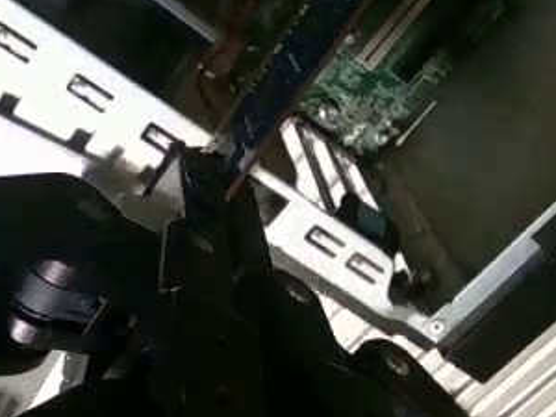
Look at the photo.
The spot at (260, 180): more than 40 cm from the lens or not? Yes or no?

No.

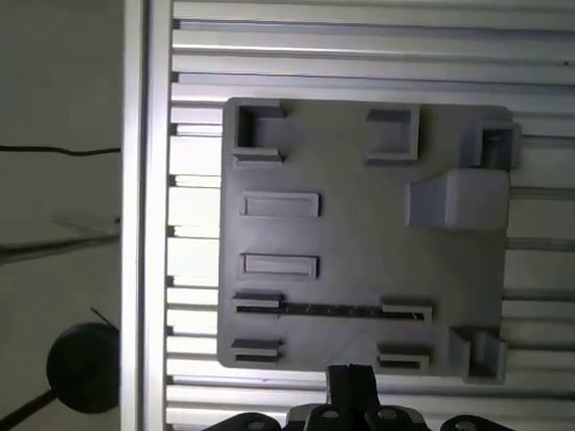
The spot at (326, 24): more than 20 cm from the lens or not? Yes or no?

Yes.

